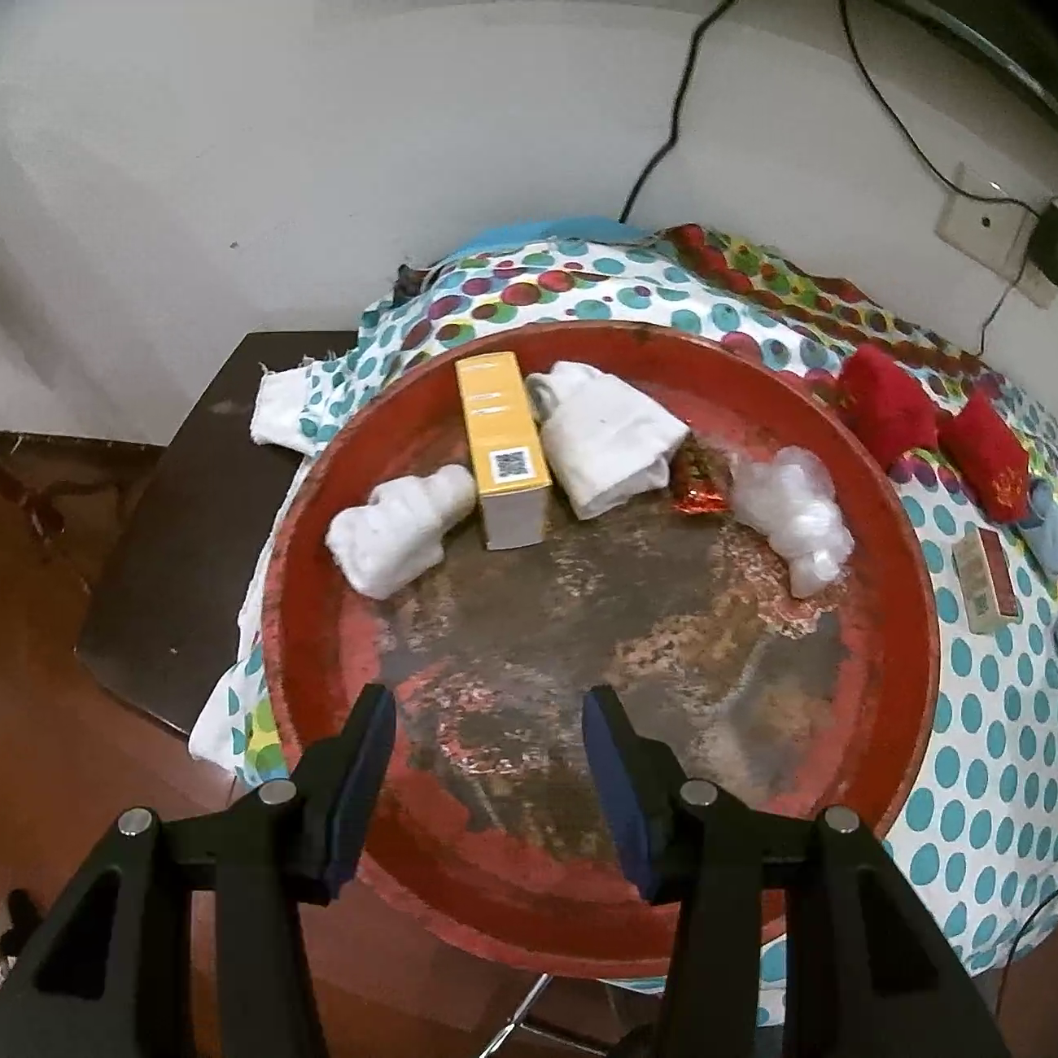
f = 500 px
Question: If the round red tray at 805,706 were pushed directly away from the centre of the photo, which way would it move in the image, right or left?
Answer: right

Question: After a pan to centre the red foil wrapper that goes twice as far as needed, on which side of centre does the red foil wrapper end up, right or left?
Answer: left

